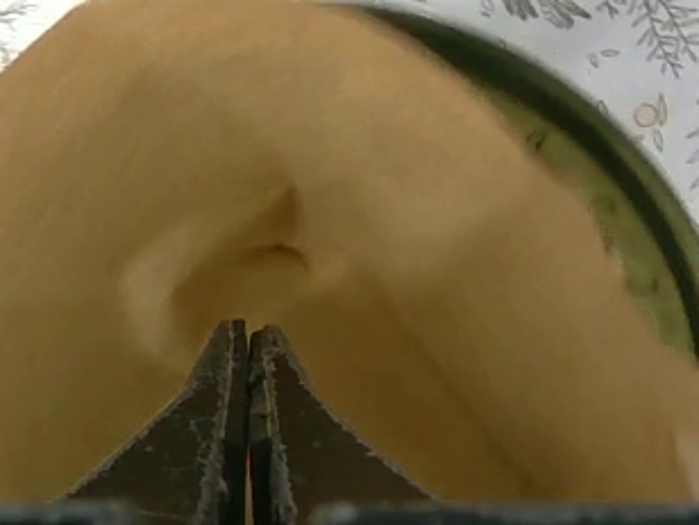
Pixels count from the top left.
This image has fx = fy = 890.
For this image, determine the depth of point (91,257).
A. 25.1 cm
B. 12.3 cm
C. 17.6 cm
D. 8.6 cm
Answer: B
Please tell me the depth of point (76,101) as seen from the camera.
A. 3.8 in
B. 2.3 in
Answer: A
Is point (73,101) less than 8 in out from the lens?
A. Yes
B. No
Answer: A
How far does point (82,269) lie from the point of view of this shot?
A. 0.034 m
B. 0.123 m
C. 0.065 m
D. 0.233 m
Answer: B
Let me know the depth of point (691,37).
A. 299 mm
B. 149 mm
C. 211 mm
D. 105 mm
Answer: A
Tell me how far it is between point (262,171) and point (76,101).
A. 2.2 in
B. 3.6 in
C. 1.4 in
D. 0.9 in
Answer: C
